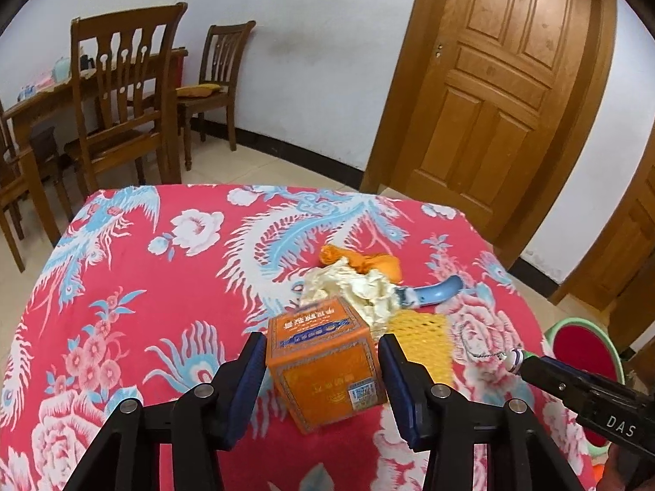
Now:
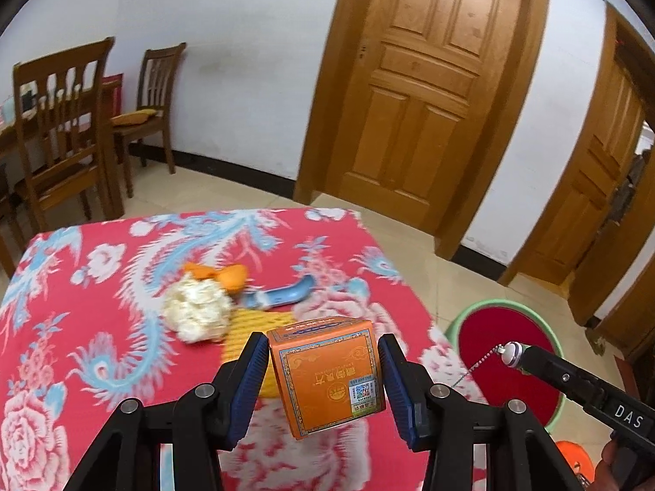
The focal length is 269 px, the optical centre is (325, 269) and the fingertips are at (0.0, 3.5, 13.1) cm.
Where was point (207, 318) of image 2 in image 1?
[376, 317]
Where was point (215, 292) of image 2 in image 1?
[387, 287]
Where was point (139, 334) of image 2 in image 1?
[257, 328]
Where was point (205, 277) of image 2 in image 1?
[360, 266]
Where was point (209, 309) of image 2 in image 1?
[381, 307]
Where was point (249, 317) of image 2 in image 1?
[404, 317]
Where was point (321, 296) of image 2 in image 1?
[458, 299]
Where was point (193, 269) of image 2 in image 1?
[345, 254]
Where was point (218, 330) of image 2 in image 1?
[381, 332]
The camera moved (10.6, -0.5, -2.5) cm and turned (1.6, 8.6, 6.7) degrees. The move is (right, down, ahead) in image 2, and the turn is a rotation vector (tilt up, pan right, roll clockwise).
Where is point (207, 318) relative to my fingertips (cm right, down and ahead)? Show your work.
Match in image 1: (376, 317)
Lens distortion: too large to triangulate
Estimated depth ≈ 20.0 cm
Right of the camera ≈ -9.6 cm
Down from the camera ≈ 3.9 cm
From the fingertips = (right, down, depth) − fingertips = (-9.6, 3.9, 20.0) − (0.0, 3.5, 13.1) = (-9.6, 0.4, 6.9) cm
Between the fingers? no
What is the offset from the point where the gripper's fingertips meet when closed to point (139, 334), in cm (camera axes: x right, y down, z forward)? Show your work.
Match in image 1: (257, 328)
Lens distortion: too large to triangulate
Estimated depth ≈ 20.6 cm
Right of the camera ≈ -17.8 cm
Down from the camera ≈ 6.1 cm
From the fingertips = (right, down, depth) − fingertips = (-17.8, 6.1, 20.6) − (0.0, 3.5, 13.1) = (-17.8, 2.6, 7.5) cm
Between the fingers? no
